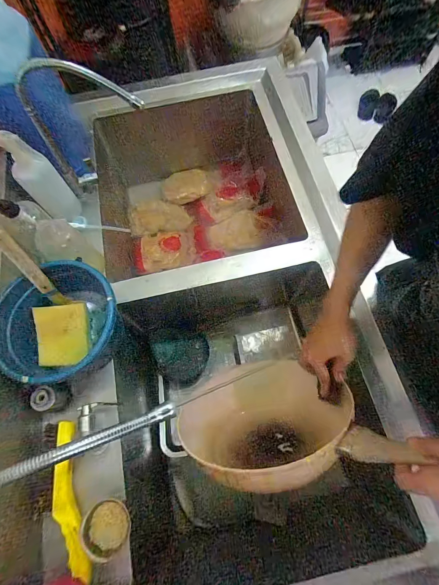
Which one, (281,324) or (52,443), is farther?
(281,324)

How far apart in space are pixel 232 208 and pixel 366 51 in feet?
6.469

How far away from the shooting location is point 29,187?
56.0cm

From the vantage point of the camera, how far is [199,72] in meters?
0.784

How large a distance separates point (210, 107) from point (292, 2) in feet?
3.267

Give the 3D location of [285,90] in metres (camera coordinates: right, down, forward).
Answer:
(0.241, -0.737, 1.040)

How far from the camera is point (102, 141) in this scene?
81.2 centimetres

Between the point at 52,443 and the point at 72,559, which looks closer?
the point at 72,559

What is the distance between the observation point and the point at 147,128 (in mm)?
829

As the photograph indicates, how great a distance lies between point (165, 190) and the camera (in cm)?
96.8

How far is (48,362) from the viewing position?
1.555ft

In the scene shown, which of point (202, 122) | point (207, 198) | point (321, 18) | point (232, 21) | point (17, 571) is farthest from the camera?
point (321, 18)

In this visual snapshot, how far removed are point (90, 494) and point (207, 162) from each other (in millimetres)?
956

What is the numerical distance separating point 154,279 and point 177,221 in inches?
15.29

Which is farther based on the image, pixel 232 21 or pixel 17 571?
pixel 232 21

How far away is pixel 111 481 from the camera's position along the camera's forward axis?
49.2 cm

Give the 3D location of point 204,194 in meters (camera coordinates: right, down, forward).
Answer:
(-0.051, -0.327, 0.948)

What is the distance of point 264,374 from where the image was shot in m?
0.635

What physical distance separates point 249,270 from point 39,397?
0.443 meters

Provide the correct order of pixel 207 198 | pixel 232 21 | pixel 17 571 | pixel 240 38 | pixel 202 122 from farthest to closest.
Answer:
pixel 240 38 > pixel 232 21 > pixel 207 198 > pixel 202 122 > pixel 17 571

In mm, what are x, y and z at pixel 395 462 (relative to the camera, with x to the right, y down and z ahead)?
(217, 210, 351)

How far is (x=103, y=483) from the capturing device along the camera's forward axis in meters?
0.488

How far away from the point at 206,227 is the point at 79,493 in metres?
0.724
